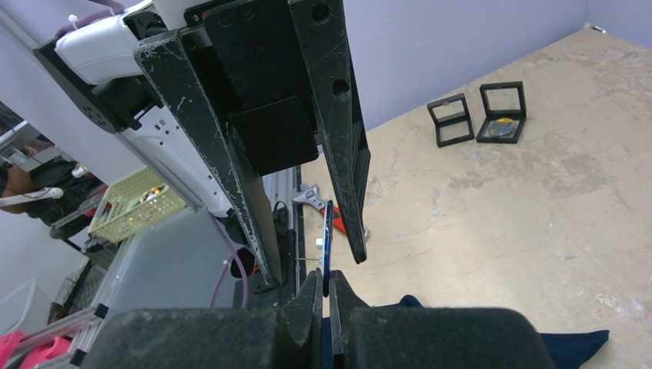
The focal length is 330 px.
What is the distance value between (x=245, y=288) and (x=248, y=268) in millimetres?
55

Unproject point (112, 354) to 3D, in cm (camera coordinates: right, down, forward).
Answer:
(-2.0, 1.5, 3.0)

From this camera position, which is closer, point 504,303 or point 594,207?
point 504,303

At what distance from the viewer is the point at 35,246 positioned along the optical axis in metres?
2.266

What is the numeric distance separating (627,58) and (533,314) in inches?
31.46

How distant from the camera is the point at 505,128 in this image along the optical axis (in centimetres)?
59.8

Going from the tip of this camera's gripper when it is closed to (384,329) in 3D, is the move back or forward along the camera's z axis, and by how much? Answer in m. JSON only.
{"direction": "back", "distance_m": 0.106}

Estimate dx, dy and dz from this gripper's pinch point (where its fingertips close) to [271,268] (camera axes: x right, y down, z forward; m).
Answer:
(-0.027, 0.002, 0.012)

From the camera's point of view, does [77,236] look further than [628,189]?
Yes

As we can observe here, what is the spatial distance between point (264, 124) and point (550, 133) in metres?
0.555

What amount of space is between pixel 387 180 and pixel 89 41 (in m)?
0.503

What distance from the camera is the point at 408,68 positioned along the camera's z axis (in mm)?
754

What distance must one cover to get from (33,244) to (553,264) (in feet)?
9.778

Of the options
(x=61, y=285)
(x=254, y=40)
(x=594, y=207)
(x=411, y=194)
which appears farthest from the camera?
(x=61, y=285)

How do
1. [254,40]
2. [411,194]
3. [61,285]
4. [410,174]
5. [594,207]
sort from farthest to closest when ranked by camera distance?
[61,285]
[410,174]
[411,194]
[594,207]
[254,40]

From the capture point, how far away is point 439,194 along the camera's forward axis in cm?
57.8

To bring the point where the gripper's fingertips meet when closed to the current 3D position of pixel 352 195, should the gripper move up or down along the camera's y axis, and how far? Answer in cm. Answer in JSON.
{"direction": "up", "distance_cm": 3.3}

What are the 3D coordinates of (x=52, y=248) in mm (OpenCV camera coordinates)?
(-1990, 427, 2348)

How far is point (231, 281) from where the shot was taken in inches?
25.95

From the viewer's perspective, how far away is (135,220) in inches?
38.98

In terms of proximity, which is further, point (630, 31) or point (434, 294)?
point (630, 31)

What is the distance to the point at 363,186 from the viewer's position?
0.190m

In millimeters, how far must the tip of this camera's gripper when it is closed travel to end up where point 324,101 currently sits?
76

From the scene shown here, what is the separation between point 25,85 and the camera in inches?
31.13

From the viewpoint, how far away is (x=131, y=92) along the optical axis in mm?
443

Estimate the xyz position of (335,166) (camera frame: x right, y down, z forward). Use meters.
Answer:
(0.002, -0.010, 0.155)

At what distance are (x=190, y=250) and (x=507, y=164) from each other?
707 mm
